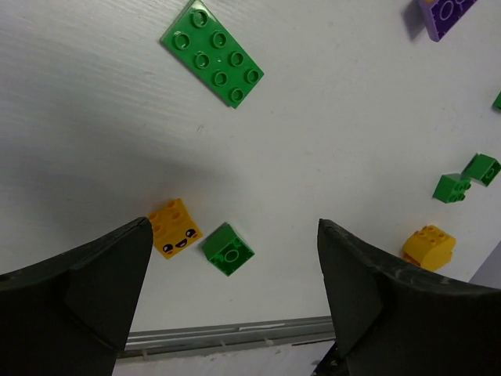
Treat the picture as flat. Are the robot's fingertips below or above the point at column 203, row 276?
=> In the picture, the robot's fingertips are above the point at column 203, row 276.
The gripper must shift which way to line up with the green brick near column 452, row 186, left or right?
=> Right.
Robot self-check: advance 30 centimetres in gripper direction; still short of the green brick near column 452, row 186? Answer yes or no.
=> No
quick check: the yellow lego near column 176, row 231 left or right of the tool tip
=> Easy: left.
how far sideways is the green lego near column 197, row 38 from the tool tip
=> Roughly 2.3 centimetres to the left for the green lego near column 197, row 38.
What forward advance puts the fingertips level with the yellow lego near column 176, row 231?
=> 3.2 centimetres forward.
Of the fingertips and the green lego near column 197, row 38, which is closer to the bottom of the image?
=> The fingertips are nearer the bottom of the image than the green lego near column 197, row 38.
